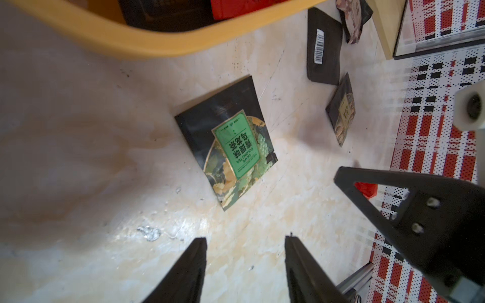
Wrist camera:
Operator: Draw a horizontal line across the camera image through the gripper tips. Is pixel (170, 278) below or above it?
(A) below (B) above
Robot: (A) below
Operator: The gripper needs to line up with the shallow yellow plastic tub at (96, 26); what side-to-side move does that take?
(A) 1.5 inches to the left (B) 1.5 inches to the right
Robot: (A) 1.5 inches to the left
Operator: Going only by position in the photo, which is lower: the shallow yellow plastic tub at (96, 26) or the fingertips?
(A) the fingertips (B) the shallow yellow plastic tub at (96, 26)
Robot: (A) the fingertips
